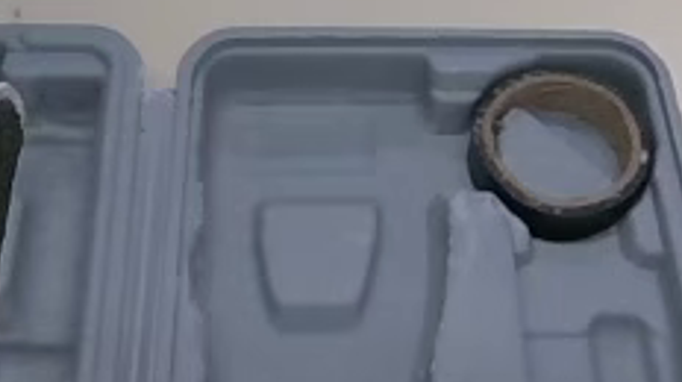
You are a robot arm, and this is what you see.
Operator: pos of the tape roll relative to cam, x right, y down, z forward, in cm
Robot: (5.1, 0.9, 27.8)
